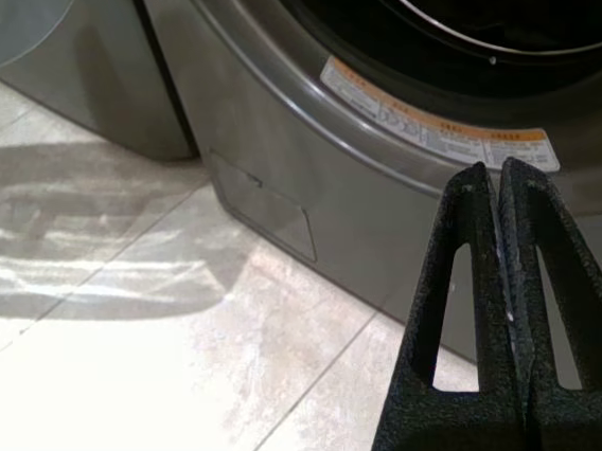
**Question:** Point (234, 304) — depth? Answer in centimeters. Leave out the unit.
**Answer:** 90.1

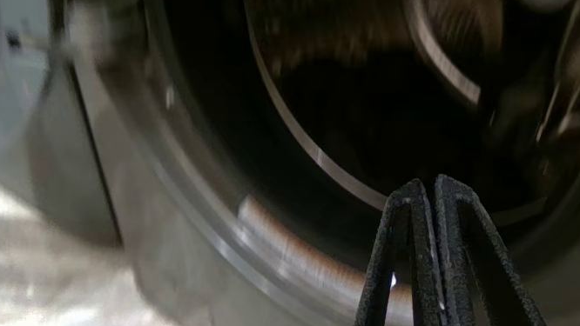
**Question:** Point (103, 78) — depth? Answer in centimeters. Leave out the unit.
**Answer:** 60.4

